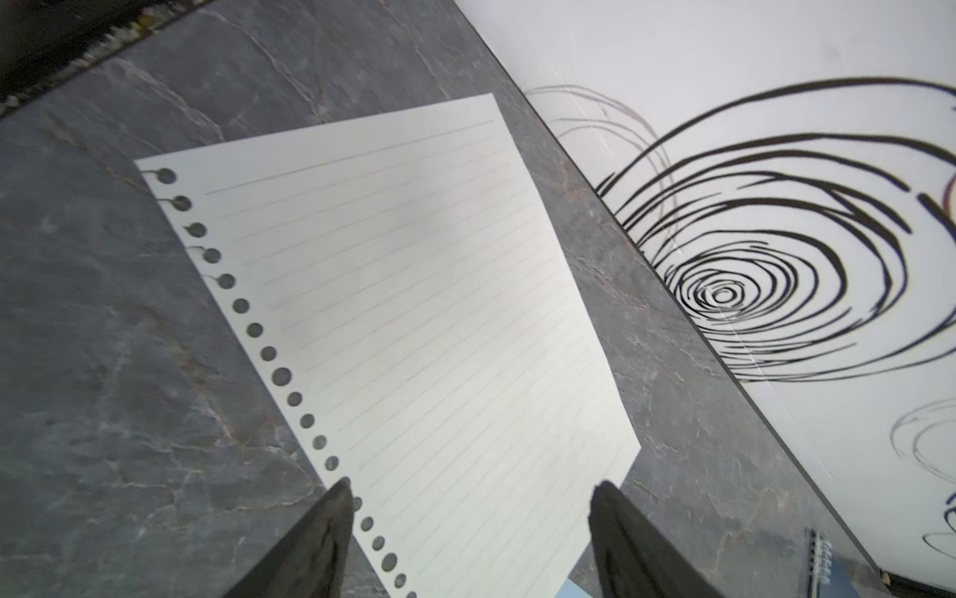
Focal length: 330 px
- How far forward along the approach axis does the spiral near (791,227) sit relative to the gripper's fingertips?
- Around 18.8 cm.
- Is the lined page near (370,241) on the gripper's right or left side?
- Left.
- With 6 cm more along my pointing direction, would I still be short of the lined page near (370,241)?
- Yes.
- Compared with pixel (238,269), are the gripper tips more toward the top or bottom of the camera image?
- Bottom.
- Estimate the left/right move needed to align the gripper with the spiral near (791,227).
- Right 24.2 cm.
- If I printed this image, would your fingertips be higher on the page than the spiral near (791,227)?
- No.
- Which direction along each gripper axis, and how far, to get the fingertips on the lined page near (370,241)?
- Left 4.8 cm, then up 4.2 cm, then forward 8.6 cm.
